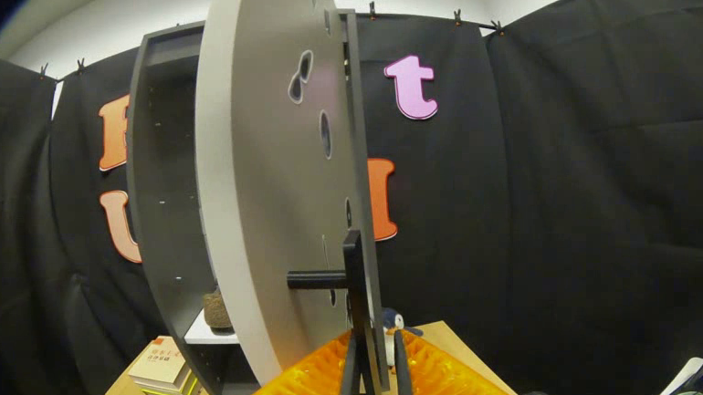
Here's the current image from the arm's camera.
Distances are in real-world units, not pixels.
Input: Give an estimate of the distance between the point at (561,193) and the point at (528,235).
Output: about 9.6 inches
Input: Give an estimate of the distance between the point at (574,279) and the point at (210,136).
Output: about 43.0 inches
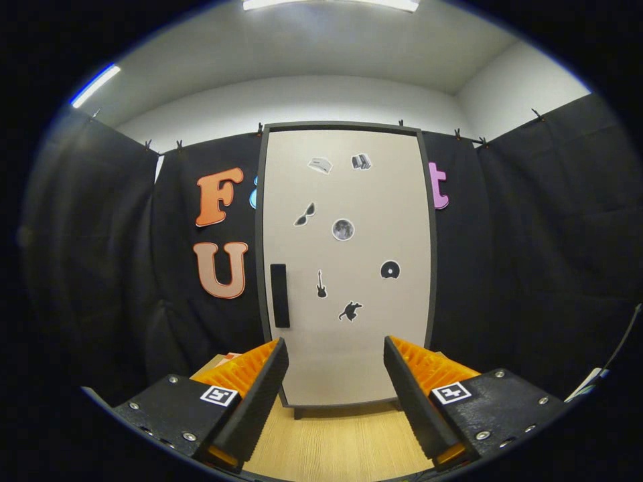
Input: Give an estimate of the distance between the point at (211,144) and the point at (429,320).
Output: about 53.2 inches
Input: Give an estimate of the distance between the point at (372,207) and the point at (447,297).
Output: about 35.7 inches
